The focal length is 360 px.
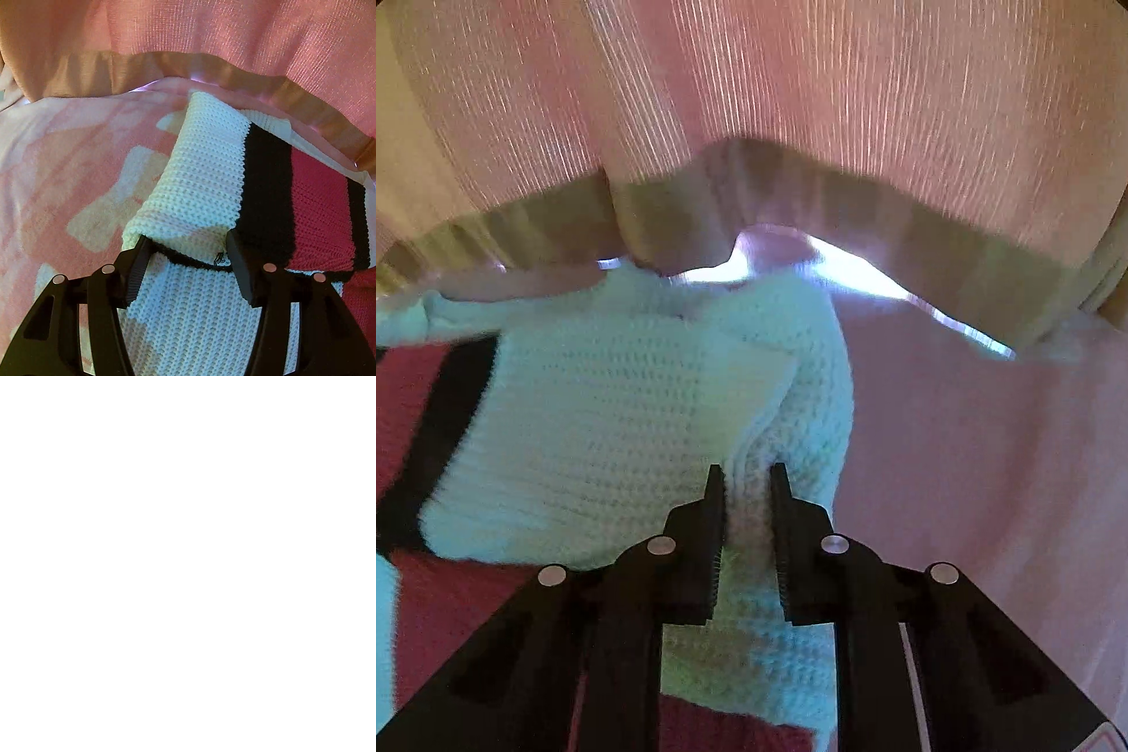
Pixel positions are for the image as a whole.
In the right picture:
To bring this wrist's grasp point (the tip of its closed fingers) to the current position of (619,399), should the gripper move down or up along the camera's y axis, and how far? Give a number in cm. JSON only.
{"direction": "up", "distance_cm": 3.0}

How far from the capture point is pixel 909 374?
0.490 ft

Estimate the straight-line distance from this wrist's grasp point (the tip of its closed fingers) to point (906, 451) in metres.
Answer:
0.061

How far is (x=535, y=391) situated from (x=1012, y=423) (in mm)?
226

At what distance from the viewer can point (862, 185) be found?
0.150 meters

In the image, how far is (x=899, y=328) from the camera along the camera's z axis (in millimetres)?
167

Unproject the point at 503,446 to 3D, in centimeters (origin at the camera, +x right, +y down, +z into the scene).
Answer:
(-11.9, 3.3, 13.9)

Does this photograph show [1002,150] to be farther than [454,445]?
No

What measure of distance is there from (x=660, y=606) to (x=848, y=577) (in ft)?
0.133

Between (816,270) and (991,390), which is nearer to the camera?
(991,390)

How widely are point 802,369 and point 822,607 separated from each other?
0.300 ft

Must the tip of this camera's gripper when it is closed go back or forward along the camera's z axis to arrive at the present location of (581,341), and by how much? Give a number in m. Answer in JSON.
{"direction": "forward", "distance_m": 0.034}

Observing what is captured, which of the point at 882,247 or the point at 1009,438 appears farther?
the point at 882,247

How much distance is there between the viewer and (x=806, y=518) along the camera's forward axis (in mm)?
92

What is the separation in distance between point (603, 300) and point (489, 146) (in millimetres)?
123

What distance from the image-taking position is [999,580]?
9.4 centimetres

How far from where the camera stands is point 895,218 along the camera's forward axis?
0.157m

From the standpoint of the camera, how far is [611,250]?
0.200 meters

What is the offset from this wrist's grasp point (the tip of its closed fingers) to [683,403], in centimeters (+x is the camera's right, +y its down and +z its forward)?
(-2.8, -3.0, 1.4)

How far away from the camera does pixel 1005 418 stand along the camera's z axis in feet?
0.436

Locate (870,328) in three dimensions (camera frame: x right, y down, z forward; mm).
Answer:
(57, -24, 166)

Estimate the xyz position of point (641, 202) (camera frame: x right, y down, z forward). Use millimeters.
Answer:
(-56, -89, 162)

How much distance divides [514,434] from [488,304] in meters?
0.110

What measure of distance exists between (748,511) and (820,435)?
39mm

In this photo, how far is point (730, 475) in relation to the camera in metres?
0.115
